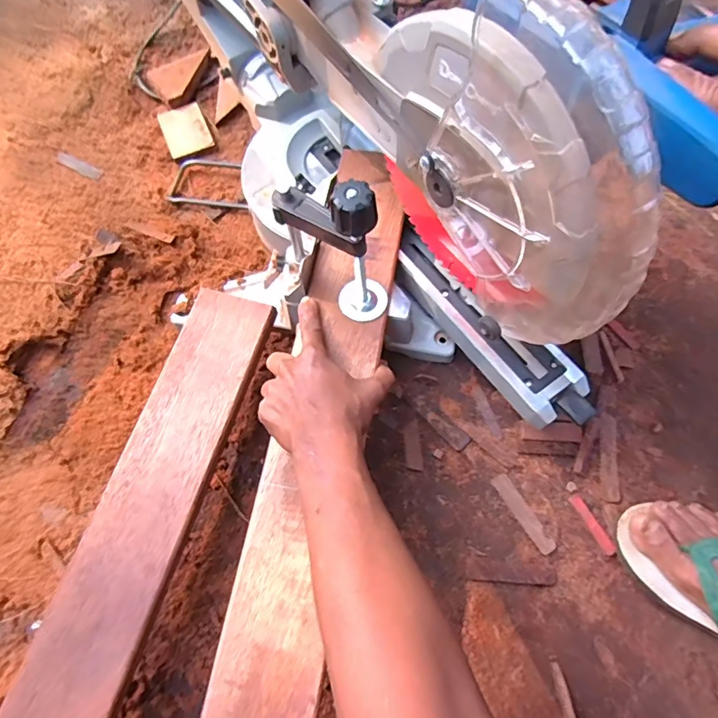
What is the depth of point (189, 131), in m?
0.738
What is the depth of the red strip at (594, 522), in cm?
51.7
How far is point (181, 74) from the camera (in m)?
0.777
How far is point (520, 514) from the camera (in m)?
0.524
